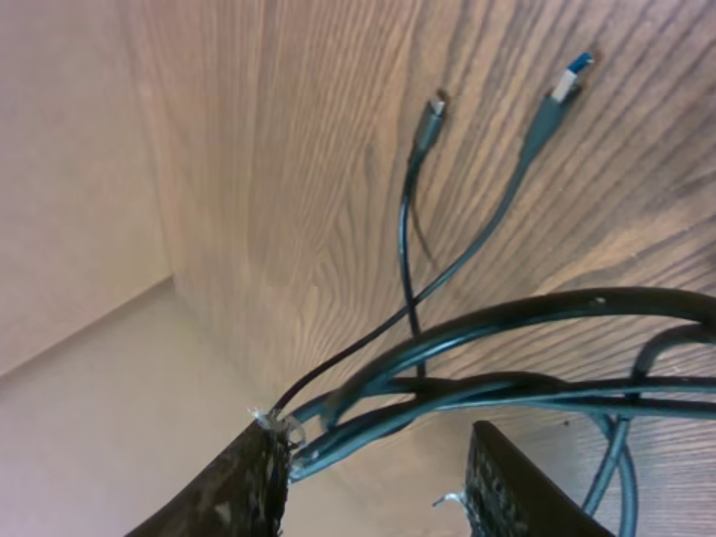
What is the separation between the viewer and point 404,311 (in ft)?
1.103

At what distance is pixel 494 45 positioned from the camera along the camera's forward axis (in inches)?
7.13

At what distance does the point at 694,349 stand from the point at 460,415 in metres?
0.205

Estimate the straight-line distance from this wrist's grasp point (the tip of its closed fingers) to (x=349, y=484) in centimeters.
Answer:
74.0

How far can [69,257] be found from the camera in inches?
23.29

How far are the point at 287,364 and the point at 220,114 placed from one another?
1.161 feet

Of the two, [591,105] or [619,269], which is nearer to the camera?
[591,105]

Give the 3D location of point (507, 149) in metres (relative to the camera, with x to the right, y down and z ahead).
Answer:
(0.064, -0.051, 0.203)

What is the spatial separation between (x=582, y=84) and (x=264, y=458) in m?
0.160

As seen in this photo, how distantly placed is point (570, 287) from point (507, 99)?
0.091m

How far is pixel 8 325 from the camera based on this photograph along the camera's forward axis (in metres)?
0.611

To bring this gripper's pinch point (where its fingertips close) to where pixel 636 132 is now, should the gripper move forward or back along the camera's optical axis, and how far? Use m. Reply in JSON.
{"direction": "forward", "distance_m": 0.066}

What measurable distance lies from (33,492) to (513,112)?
0.818 m

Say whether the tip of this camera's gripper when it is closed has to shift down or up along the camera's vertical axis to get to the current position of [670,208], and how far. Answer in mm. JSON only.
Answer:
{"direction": "up", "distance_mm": 56}

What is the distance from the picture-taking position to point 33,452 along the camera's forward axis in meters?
0.716

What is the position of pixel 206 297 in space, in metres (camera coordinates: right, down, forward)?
(-0.226, 0.044, 0.738)

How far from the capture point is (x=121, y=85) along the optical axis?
459 mm

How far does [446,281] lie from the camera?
11.24 inches

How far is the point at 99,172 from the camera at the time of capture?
52.3 centimetres

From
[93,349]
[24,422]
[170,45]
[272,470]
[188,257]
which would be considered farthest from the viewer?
[93,349]

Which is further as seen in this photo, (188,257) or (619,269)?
(188,257)

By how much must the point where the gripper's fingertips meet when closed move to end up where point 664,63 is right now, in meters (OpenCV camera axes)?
(0.090, -0.098, 0.049)

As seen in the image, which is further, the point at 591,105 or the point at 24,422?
the point at 24,422

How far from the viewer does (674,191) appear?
6.40 inches

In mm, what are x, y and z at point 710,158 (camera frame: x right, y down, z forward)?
(114, -35, 149)

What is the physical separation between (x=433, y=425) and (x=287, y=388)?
0.326 m

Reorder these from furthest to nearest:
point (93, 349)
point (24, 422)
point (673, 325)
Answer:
point (93, 349)
point (24, 422)
point (673, 325)
